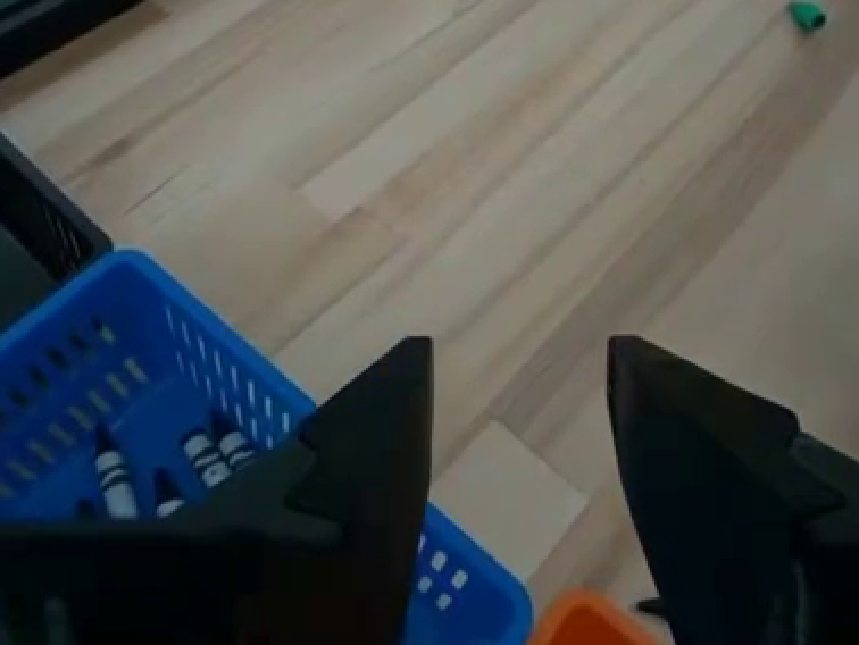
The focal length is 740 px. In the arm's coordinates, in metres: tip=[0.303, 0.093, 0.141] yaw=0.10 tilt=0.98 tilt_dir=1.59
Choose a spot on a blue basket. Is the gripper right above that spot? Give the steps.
Blue basket: at (7, 428)
Spot straight below the gripper: (466, 533)
Gap right in the image ~ -0.130 m
Gap up in the image ~ 0.031 m
Image right, in the arm's axes = (cos(yaw), sin(yaw)) = (cos(0.10), sin(0.10)) = (0.995, 0.100)
Image up, in the arm's axes = (-sin(yaw), cos(yaw)) = (-0.100, 0.995)
Move = gap right * image right + gap up * image up = -0.130 * (0.995, 0.100) + 0.031 * (-0.100, 0.995) = (-0.132, 0.018) m
Target = tip + move = (0.303, 0.093) + (-0.132, 0.018) = (0.171, 0.111) m
Distance to move = sqrt((-0.132)**2 + 0.018**2) = 0.133 m
Lined up (within 0.02 m)? 0.133 >= 0.02, so no
